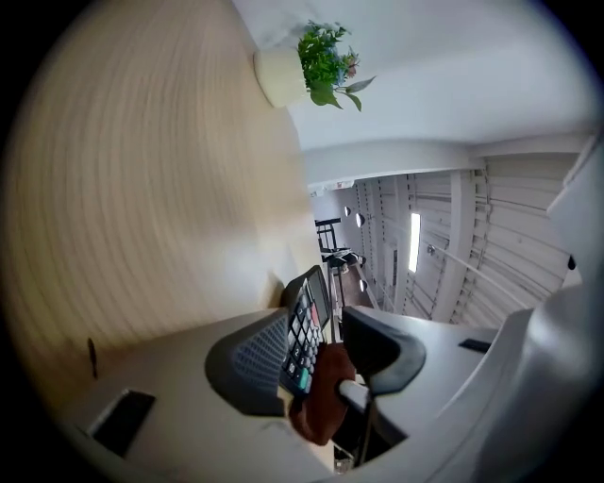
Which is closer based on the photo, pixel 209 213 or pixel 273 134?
pixel 209 213

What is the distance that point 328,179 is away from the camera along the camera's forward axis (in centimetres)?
120.9

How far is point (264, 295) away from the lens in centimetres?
13.9

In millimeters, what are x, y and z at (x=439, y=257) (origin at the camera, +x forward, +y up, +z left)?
(2381, -396, -2623)

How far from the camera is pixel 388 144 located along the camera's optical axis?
3.430 ft

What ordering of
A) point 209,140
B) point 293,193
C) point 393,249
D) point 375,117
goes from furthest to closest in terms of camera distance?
point 393,249 > point 375,117 > point 293,193 > point 209,140

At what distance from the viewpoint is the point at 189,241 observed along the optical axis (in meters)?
0.06

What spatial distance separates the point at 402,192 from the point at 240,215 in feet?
13.38

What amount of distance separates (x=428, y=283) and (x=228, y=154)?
412.2 centimetres

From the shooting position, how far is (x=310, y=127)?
64.6 cm

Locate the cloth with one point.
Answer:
(327, 396)

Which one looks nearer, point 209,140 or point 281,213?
point 209,140

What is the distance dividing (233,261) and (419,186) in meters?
3.76

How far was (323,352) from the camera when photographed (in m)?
0.18

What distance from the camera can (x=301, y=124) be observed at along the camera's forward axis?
58.5 cm

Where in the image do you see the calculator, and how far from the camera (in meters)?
[308, 321], 0.186 meters

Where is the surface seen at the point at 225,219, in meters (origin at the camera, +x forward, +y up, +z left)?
(0.094, 0.014, 0.065)

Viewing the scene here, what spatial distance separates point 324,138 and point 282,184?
0.81 metres

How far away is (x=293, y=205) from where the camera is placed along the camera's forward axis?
0.33 meters
